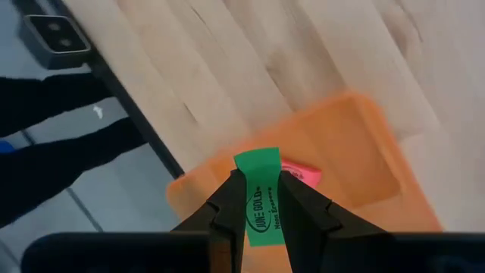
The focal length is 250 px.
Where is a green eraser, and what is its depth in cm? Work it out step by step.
Position in the image: (261, 192)
Opposite edges: (256, 149), (271, 245)
Span in pixels = √((271 − 256)² + (245 − 149)²) = 97 px
Real span ≈ 3.9 cm
Distance from the camera = focal length × real span / span in pixels = 250 × 3.9 / 97 = 10.1 cm
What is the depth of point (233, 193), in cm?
8.1
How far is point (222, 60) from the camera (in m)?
0.222
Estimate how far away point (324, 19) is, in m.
0.183
